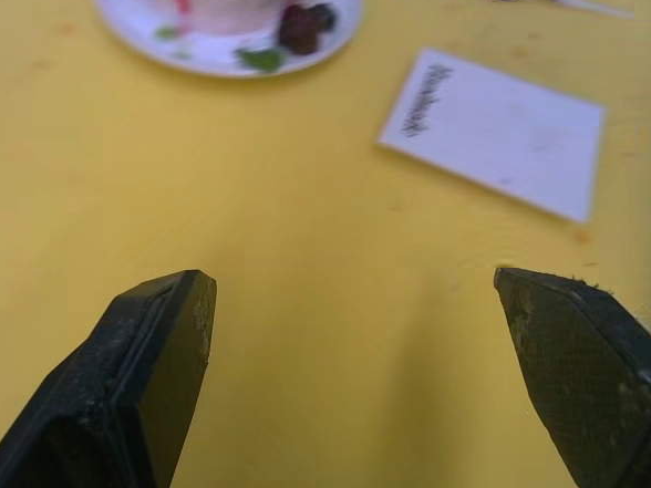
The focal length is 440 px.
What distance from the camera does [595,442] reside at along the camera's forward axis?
0.220 feet

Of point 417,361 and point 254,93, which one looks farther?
point 254,93

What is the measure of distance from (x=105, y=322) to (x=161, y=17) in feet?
0.556

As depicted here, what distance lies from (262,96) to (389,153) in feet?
0.183

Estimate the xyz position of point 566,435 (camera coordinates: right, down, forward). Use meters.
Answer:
(0.041, 0.033, 0.074)

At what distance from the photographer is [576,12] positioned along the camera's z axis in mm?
250

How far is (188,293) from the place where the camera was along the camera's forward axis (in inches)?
3.18

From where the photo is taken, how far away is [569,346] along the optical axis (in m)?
0.074

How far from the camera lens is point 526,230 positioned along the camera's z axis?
0.164m

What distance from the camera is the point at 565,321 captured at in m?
0.076

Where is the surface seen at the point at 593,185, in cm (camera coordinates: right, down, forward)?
(11.1, -2.4, 18.1)

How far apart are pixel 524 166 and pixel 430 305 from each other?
0.256 ft

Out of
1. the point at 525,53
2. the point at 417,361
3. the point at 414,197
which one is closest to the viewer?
the point at 417,361

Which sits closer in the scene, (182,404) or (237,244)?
(182,404)

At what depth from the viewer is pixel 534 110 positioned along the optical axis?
19.4 cm

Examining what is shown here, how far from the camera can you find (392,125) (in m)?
0.178

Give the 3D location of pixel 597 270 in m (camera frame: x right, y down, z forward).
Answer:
(0.099, 0.010, 0.160)

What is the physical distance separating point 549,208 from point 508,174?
20mm

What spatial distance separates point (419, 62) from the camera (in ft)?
0.653

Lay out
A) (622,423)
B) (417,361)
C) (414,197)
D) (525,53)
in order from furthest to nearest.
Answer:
(525,53) → (414,197) → (417,361) → (622,423)

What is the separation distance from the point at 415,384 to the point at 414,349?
11 mm

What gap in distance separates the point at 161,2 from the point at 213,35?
2.9 centimetres

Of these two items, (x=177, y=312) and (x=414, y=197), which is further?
(x=414, y=197)
